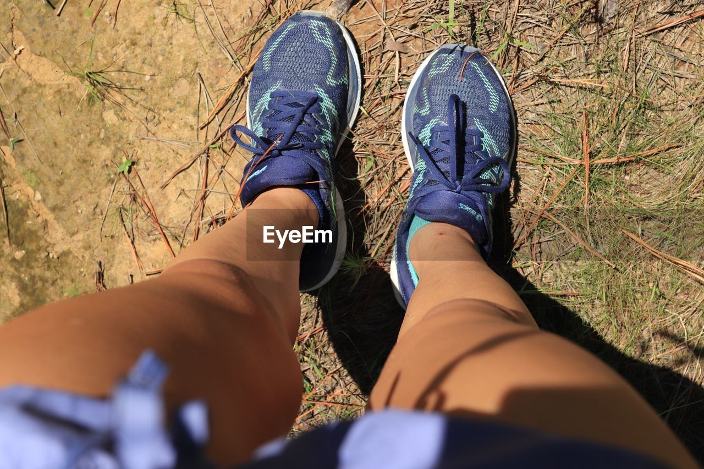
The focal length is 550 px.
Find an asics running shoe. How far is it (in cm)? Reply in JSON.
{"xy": [304, 125], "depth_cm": 50.7}
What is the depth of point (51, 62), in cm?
53.0
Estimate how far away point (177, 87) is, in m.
0.520
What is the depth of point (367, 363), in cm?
50.1
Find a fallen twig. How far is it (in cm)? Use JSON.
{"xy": [578, 238], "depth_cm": 48.3}
